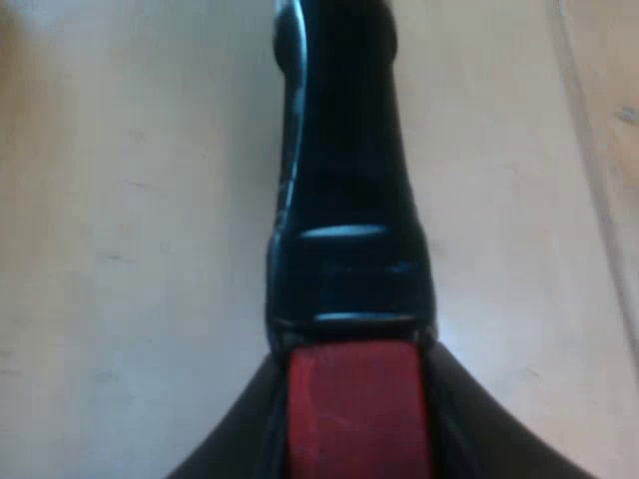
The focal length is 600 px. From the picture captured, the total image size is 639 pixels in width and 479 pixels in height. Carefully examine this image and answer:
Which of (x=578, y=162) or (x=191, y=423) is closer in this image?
(x=191, y=423)

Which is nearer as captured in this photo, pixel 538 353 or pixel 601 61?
pixel 538 353

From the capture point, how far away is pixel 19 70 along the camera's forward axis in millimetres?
255

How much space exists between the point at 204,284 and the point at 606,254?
144 mm

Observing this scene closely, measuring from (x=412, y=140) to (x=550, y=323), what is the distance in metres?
0.085

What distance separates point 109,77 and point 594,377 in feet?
0.713

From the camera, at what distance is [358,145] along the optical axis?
10.8 centimetres

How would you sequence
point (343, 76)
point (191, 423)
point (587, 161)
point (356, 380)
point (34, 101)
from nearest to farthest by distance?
point (356, 380) < point (343, 76) < point (191, 423) < point (587, 161) < point (34, 101)

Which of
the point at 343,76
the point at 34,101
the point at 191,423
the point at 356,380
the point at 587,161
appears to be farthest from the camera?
the point at 34,101

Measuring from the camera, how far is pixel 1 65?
0.256m

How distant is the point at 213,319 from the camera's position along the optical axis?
21.6 centimetres

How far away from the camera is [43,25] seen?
262 millimetres

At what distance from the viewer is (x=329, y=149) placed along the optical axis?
0.354 feet

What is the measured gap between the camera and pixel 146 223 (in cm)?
22.9

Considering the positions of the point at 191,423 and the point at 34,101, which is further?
the point at 34,101

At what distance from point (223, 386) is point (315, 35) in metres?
0.129

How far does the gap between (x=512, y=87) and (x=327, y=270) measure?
0.174 meters

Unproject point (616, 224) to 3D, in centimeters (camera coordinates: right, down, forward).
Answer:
(10.3, -1.1, 21.8)

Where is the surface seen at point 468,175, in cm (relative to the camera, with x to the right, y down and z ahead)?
(5.3, -3.0, 22.8)

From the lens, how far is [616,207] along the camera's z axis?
220 millimetres

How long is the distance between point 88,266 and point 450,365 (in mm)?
163

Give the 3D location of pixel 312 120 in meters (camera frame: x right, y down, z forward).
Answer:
(-0.003, -0.025, 0.111)

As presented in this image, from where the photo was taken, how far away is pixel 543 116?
23.4cm
